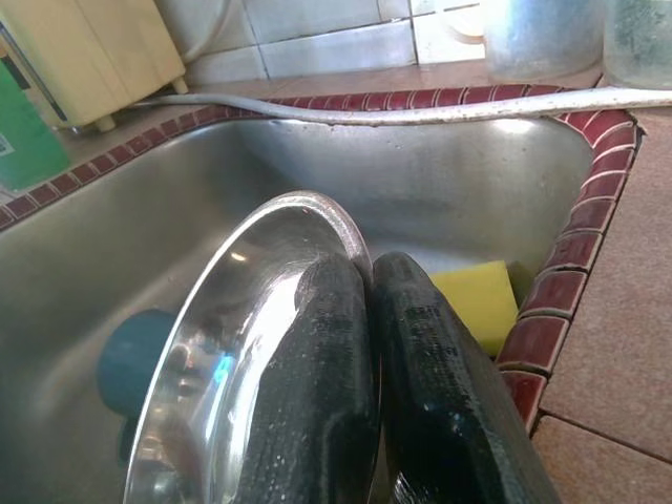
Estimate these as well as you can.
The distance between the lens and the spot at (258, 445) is fifty-five millimetres.
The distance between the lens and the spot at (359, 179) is three hundred forty-four millimetres.
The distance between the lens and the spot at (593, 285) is one hundred eighteen millimetres.
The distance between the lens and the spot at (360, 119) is three hundred two millimetres.
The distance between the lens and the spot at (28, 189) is three hundred seventy-seven millimetres.
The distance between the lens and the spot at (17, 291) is three hundred fifty-one millimetres.
